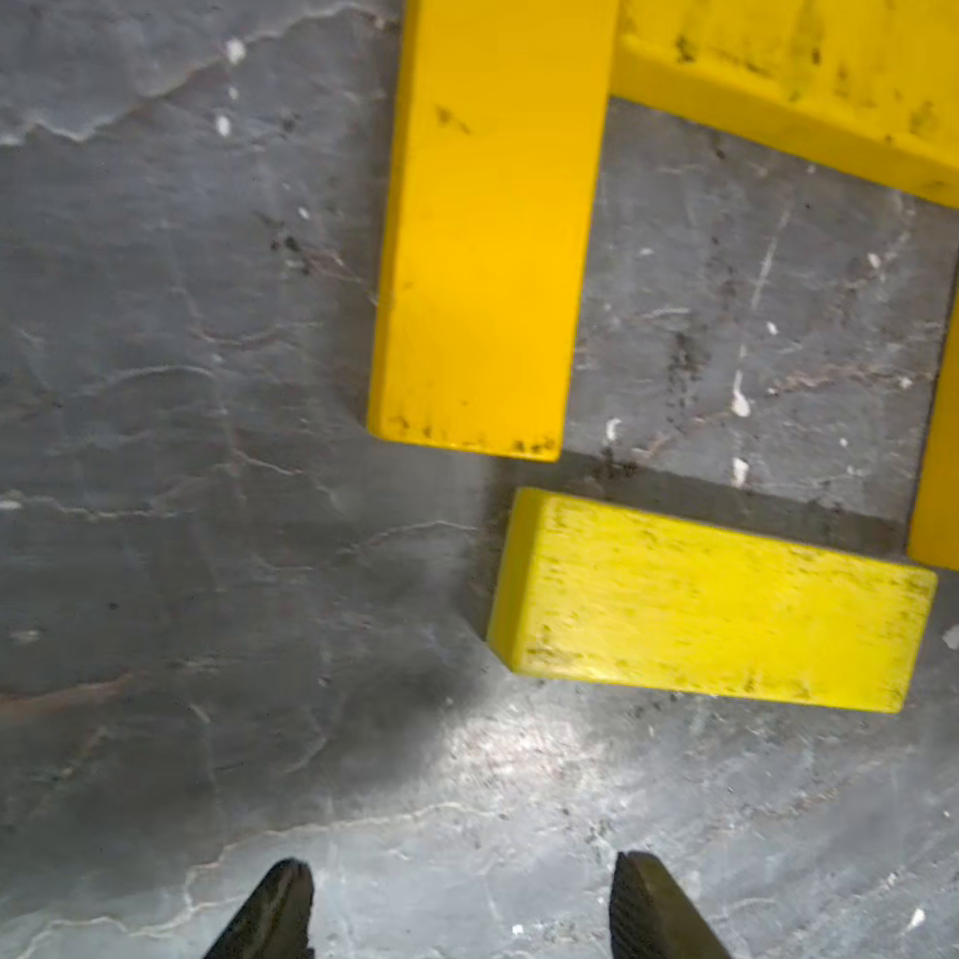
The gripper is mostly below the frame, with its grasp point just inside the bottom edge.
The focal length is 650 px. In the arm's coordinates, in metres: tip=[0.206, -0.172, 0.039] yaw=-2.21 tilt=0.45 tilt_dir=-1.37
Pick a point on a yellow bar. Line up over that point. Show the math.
Yellow bar: at (508, 45)
Spot straight below the gripper: (416, 803)
Gap right in the image ≈ 0.010 m
Gap up in the image ≈ 0.114 m
Image right, in the arm's axes = (cos(yaw), sin(yaw)) = (cos(-2.21), sin(-2.21)) = (-0.597, -0.803)
Image up, in the arm's axes = (-sin(yaw), cos(yaw)) = (0.803, -0.597)
Move = gap right × image right + gap up × image up = 0.010 × (-0.597, -0.803) + 0.114 × (0.803, -0.597) = (0.086, -0.076) m
Goal = tip + move = (0.206, -0.172) + (0.086, -0.076) = (0.292, -0.248) m
Length of the move = √(0.086² + (-0.076)²) = 0.115 m
Lined up already (within 0.02 m)? 0.115 ≥ 0.02, so no
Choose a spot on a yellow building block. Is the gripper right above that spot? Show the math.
Yellow building block: at (891, 78)
Spot straight below the gripper: (416, 803)
Gap right in the image ≈ 0.079 m
Gap up in the image ≈ 0.120 m
Image right, in the arm's axes = (cos(yaw), sin(yaw)) = (cos(-2.21), sin(-2.21)) = (-0.597, -0.803)
Image up, in the arm's axes = (-sin(yaw), cos(yaw)) = (0.803, -0.597)
Move = gap right × image right + gap up × image up = 0.079 × (-0.597, -0.803) + 0.120 × (0.803, -0.597) = (0.049, -0.135) m
Goal = tip + move = (0.206, -0.172) + (0.049, -0.135) = (0.255, -0.307) m
Length of the move = √(0.049² + (-0.135)²) = 0.144 m
Lined up (within 0.02 m)? 0.144 ≥ 0.02, so no
